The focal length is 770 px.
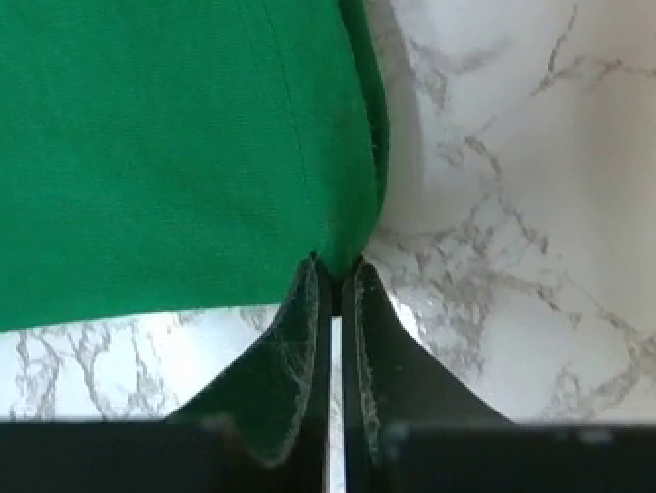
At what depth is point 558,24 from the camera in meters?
0.128

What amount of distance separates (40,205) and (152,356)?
0.044m

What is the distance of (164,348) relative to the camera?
0.600 ft

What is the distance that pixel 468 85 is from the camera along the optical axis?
13.7 cm

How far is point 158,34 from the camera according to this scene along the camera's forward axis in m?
0.151

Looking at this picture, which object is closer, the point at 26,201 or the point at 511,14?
the point at 511,14

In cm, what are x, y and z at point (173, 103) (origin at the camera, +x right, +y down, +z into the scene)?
(-3.1, -2.9, 15.6)

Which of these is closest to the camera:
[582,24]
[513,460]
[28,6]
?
[513,460]

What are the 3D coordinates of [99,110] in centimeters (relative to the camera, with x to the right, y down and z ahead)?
(-4.9, -2.9, 16.2)

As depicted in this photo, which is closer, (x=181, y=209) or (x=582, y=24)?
(x=582, y=24)

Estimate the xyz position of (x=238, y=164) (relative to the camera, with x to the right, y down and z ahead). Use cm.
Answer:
(-1.8, -1.7, 15.6)

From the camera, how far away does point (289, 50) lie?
143 millimetres

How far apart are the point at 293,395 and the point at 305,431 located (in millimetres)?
11

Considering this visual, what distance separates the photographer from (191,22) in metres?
0.148

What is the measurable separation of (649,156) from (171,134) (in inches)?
3.64

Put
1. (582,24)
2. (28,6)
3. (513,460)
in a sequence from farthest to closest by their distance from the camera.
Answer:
(28,6), (582,24), (513,460)

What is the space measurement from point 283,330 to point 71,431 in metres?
0.073

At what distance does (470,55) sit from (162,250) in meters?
0.079

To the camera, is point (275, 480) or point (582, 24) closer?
point (275, 480)

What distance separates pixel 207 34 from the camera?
0.487ft

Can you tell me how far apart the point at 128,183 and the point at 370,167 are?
0.054 metres

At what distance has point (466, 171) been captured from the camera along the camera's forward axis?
143 mm

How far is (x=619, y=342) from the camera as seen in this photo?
145 millimetres
